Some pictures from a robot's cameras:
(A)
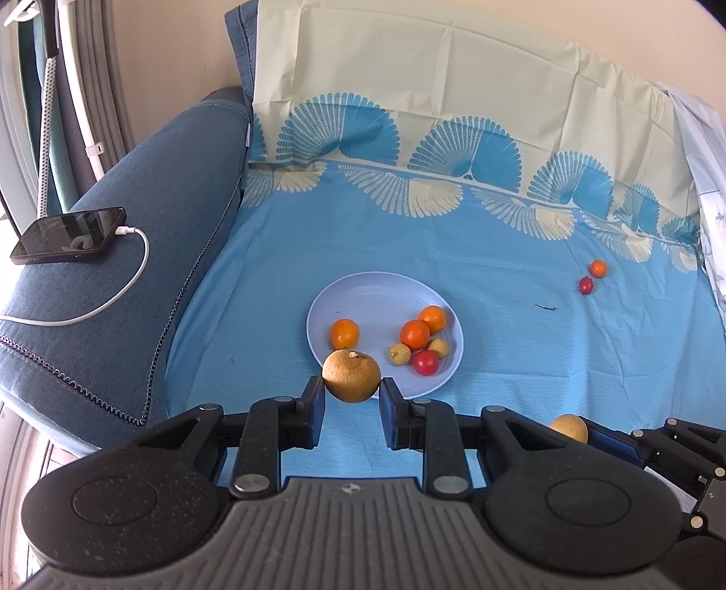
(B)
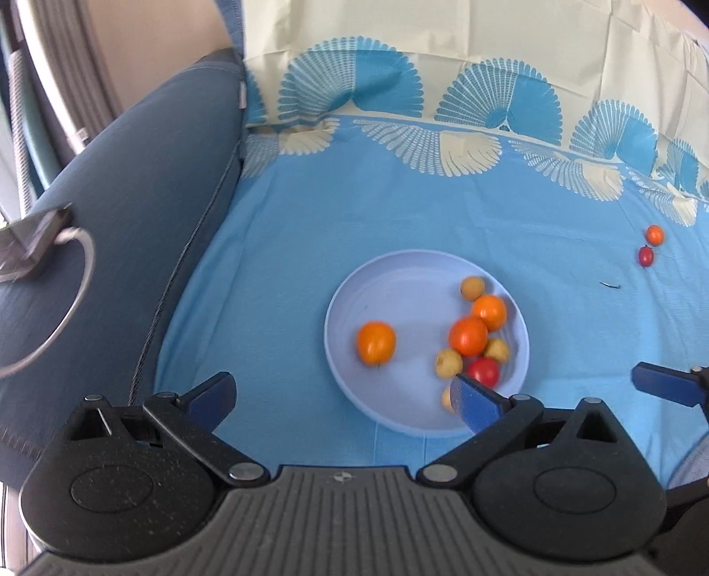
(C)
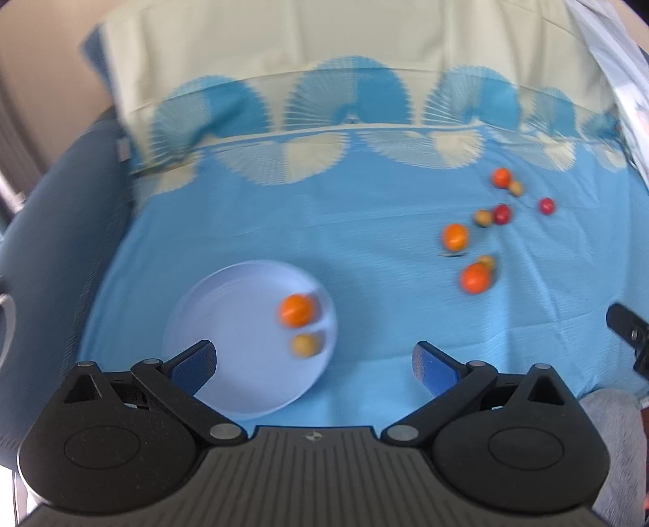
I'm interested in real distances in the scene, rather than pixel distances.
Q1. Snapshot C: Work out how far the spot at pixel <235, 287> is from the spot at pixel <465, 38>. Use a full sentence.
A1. The Euclidean distance from the spot at pixel <235, 287> to the spot at pixel <465, 38> measures 67.2 centimeters.

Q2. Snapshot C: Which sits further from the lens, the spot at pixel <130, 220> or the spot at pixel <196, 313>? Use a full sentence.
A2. Of the pair the spot at pixel <196, 313> and the spot at pixel <130, 220>, the one farther out is the spot at pixel <130, 220>.

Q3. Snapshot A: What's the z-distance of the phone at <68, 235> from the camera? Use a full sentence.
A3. Judging by eye, the phone at <68, 235> is 26.3 centimeters from the camera.

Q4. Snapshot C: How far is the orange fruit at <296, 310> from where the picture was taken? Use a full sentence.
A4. The camera sees the orange fruit at <296, 310> at a depth of 32.8 centimeters.

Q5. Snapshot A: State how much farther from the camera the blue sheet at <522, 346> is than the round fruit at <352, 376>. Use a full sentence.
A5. Taking the round fruit at <352, 376> as the reference, the blue sheet at <522, 346> is farther away by 30.1 centimeters.

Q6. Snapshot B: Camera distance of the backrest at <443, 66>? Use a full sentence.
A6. From the lens, the backrest at <443, 66> is about 45.2 centimeters away.

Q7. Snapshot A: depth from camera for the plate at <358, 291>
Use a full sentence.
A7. The camera sees the plate at <358, 291> at a depth of 46.8 centimeters.

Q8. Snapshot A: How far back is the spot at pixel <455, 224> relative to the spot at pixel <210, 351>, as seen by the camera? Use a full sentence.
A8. How much farther the spot at pixel <455, 224> is than the spot at pixel <210, 351> from the camera: 22.0 centimeters.

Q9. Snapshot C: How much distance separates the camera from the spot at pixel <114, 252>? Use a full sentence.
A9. The range from the camera to the spot at pixel <114, 252> is 44.4 centimeters.

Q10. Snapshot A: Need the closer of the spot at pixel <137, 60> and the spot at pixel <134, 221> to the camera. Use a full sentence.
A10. Of the spot at pixel <137, 60> and the spot at pixel <134, 221>, nearest the camera position is the spot at pixel <134, 221>.

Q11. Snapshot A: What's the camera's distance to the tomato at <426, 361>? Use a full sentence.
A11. The distance between the lens and the tomato at <426, 361> is 38.5 centimeters.

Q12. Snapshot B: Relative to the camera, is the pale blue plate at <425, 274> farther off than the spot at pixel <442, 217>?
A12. No.

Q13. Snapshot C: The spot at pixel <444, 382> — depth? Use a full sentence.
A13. The spot at pixel <444, 382> is at a depth of 10.3 centimeters.

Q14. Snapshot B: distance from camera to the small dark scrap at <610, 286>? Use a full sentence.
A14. The estimated depth of the small dark scrap at <610, 286> from the camera is 34.0 centimeters.

